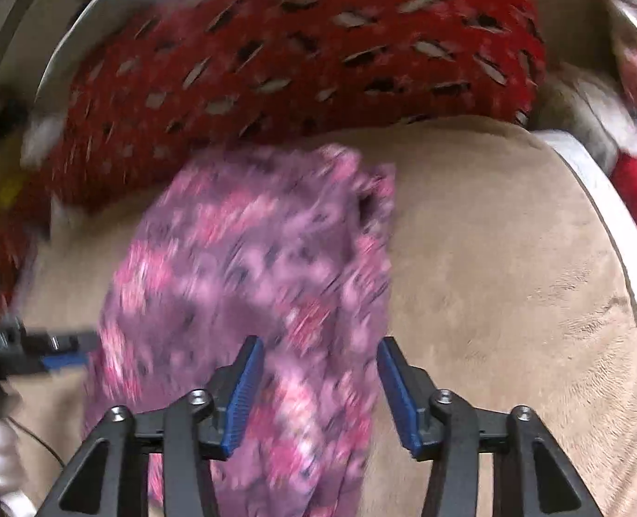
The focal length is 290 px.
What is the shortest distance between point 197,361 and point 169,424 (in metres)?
0.078

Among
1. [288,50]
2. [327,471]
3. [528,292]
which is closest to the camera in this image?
[327,471]

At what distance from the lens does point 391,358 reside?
0.099 metres

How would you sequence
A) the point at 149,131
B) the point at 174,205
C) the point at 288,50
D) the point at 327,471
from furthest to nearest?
the point at 149,131 → the point at 288,50 → the point at 174,205 → the point at 327,471

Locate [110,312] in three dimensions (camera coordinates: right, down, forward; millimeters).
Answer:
(-159, 40, 173)

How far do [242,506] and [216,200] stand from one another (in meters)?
0.207

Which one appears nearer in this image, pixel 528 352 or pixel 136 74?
pixel 528 352

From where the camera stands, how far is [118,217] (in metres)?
0.360

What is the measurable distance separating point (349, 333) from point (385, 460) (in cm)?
7.0

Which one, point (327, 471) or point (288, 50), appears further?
point (288, 50)

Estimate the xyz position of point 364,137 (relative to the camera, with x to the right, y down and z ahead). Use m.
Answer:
(0.049, -0.130, 0.284)

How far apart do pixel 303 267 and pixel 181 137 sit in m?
0.370

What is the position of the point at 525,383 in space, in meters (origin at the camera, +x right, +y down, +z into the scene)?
(0.106, 0.063, 0.106)

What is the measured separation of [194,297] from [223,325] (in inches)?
0.96

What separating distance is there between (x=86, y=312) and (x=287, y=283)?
278 millimetres

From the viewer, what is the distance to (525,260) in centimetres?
14.5

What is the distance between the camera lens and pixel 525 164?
0.190 meters

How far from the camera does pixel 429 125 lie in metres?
0.271

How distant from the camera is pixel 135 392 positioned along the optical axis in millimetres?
139

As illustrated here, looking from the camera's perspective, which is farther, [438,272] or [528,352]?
[438,272]

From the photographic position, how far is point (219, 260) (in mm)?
157

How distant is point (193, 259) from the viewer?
0.543ft

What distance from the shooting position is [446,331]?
142 mm
